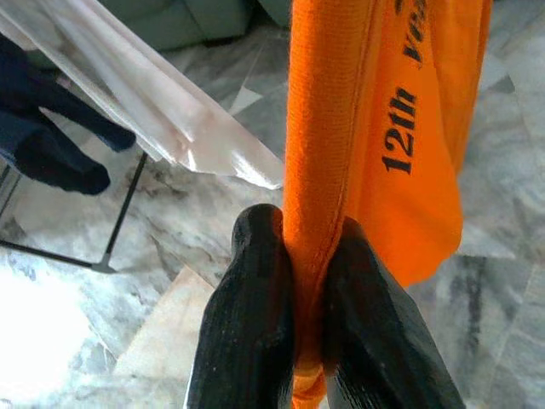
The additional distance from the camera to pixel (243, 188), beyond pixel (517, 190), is 246 mm.
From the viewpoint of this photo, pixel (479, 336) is 638 mm away.
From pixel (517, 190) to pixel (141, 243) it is 986 mm.
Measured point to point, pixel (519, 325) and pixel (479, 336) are 71 mm apart.
